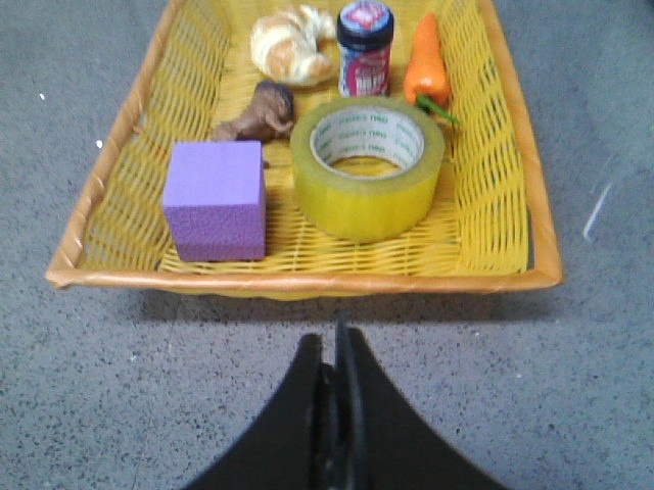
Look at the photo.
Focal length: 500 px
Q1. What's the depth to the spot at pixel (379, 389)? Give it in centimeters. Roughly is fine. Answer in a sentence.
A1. The spot at pixel (379, 389) lies at roughly 9 cm from the camera.

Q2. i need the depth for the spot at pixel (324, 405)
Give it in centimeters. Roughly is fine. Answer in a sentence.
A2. The spot at pixel (324, 405) sits 9 cm from the camera.

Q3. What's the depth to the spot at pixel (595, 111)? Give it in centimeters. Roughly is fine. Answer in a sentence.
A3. From the viewpoint of this photo, the spot at pixel (595, 111) is 46 cm away.

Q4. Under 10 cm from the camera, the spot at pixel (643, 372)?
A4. no

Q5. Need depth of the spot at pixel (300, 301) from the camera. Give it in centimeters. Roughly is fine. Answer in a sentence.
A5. The distance between the lens and the spot at pixel (300, 301) is 35 cm.

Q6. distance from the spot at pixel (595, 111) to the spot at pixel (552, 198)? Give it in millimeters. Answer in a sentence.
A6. The spot at pixel (595, 111) and the spot at pixel (552, 198) are 127 mm apart.

